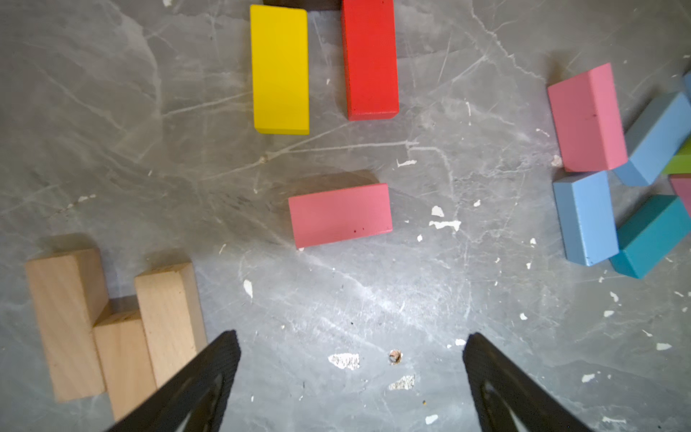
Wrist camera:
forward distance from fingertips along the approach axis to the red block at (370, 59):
0.10 metres
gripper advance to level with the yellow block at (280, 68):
0.09 metres
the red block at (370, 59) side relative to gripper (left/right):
right
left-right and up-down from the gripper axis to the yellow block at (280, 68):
left by 0.04 metres and up by 0.09 metres
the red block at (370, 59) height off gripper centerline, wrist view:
up by 0.10 metres
